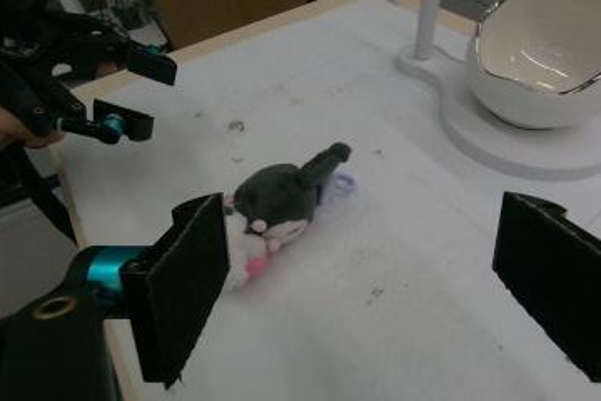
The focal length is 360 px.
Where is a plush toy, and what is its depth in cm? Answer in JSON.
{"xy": [271, 206], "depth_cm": 24.5}
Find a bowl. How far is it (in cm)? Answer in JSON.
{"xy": [558, 52], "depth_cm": 34.4}
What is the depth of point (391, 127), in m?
0.369
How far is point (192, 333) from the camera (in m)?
0.077
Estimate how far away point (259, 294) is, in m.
0.259
